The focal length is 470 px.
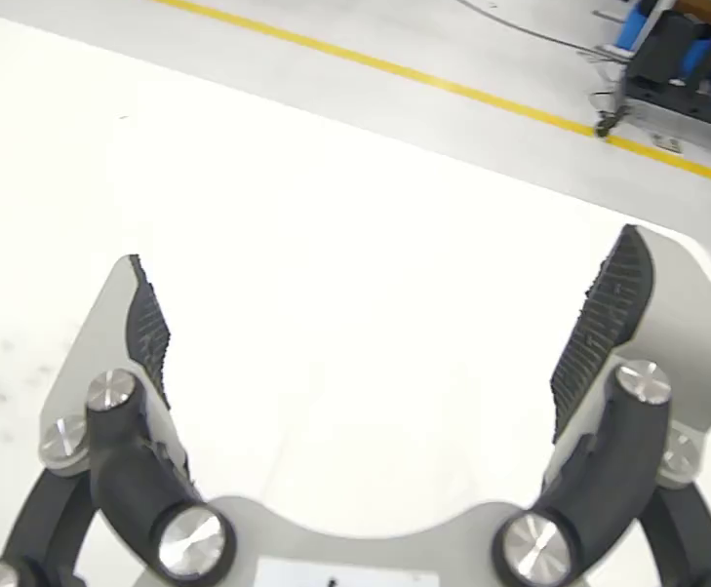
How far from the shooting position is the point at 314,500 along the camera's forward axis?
25.4 cm

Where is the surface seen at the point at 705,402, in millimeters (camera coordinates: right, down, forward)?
(62, 19, 84)

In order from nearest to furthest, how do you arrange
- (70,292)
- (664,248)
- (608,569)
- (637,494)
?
(637,494) → (664,248) → (608,569) → (70,292)

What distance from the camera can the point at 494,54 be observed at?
2.18 meters

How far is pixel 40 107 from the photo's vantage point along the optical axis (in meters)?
0.40

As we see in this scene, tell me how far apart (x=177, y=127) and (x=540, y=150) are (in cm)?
165.6

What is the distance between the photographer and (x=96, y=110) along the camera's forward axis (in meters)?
0.41

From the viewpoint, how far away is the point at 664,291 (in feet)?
0.28

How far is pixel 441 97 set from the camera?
1.88 m

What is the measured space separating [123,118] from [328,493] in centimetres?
36.7

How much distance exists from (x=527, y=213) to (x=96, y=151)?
0.38 m

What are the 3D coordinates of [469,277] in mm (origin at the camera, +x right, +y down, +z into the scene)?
(87, -12, 353)

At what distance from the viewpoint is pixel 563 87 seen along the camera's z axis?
209.6 cm

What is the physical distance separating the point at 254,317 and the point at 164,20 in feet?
7.03

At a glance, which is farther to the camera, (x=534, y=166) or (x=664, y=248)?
(x=534, y=166)

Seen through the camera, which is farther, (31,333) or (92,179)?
(92,179)

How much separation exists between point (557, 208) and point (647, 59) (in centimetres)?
204.4

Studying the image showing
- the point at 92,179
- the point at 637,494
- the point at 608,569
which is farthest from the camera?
the point at 92,179

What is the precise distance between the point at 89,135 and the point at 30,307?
0.600 feet

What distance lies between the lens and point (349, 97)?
1.77 meters

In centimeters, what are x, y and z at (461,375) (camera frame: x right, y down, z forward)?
(6.9, 5.2, 30.7)

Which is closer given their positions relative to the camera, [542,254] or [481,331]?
[481,331]

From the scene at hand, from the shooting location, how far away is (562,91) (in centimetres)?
207.0
